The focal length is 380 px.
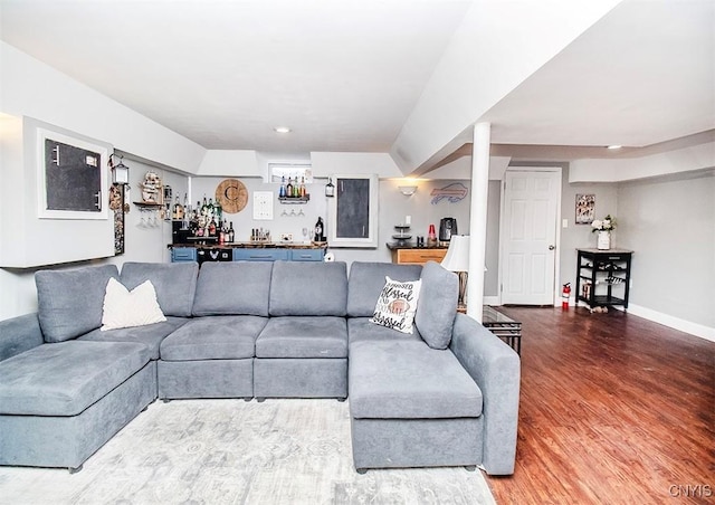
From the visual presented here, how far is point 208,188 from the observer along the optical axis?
6004 millimetres

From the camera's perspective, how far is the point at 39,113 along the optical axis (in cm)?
269

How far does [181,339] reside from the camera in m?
2.71

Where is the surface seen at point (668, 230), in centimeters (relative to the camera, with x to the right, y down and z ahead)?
(411, -29, 498)

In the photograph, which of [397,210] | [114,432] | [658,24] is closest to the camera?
[658,24]

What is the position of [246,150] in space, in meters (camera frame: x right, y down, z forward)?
(-1.67, -1.54, 5.68)

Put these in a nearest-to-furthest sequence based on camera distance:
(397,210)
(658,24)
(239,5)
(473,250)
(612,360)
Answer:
(658,24) < (239,5) < (473,250) < (612,360) < (397,210)

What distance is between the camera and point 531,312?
18.3 feet

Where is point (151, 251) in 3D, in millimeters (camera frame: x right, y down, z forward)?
(-2638, -7, 4828)

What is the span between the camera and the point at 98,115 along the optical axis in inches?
130

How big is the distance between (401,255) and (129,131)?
3564mm

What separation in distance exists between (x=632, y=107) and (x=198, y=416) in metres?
3.49

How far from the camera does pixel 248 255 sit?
5492 millimetres

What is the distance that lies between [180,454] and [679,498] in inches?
101

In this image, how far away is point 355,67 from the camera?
265 centimetres

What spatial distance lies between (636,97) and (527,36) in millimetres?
1067

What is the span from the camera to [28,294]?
283cm

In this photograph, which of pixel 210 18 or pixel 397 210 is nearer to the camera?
pixel 210 18

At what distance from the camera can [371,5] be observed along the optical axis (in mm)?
1892

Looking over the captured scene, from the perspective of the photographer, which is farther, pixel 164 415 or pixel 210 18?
pixel 164 415

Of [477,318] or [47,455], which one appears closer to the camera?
[47,455]

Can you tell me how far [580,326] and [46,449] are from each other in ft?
17.3

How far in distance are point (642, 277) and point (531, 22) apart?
5.22 metres
